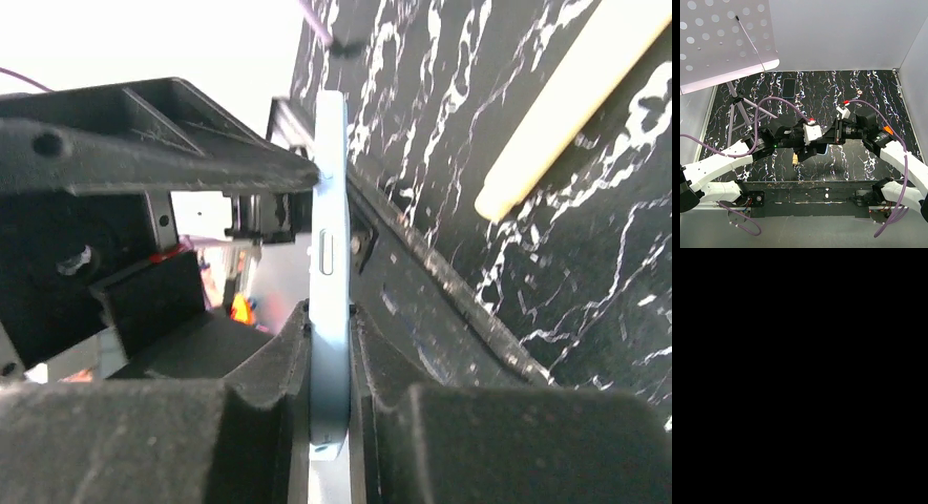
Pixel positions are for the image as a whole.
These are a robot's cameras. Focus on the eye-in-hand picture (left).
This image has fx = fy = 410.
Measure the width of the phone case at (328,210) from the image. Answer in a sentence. The physical width of the phone case at (328,210) comes out to 1.2 cm.
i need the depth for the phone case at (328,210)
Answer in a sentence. The depth of the phone case at (328,210) is 14.0 cm.
